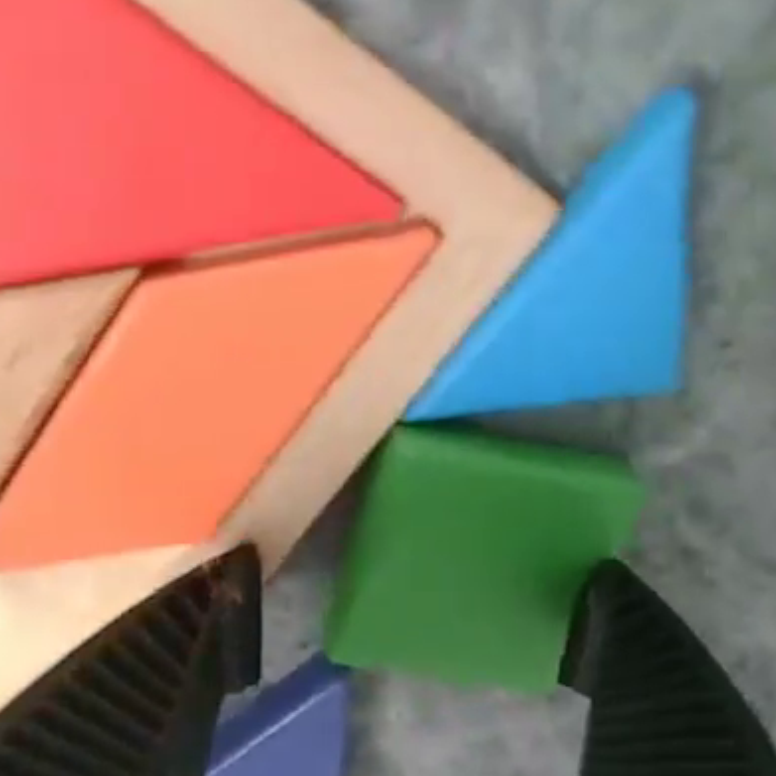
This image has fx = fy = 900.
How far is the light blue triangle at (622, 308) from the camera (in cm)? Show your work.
Real span ≈ 2.2 cm
Edge pixels: (540, 247), (681, 352)
Apparent span = √((681 − 540)² + (352 − 247)²) = 176 px
Distance from the camera = focal length × real span ÷ apparent span = 900 × 2.2 ÷ 176 = 11.3 cm
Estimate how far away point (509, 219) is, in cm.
10.3
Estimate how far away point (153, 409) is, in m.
0.110
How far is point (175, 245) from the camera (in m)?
0.101
